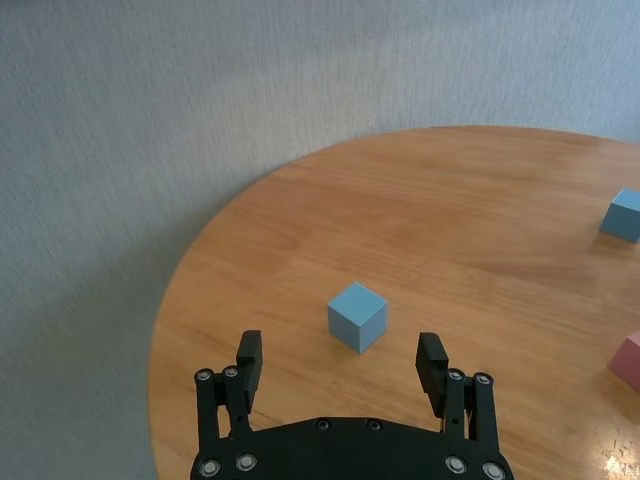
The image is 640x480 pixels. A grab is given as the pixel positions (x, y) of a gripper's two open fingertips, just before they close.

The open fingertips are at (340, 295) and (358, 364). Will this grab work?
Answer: Yes

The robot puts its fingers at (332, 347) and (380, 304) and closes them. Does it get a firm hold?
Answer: Yes

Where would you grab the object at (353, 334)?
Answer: [[322, 305], [398, 346]]

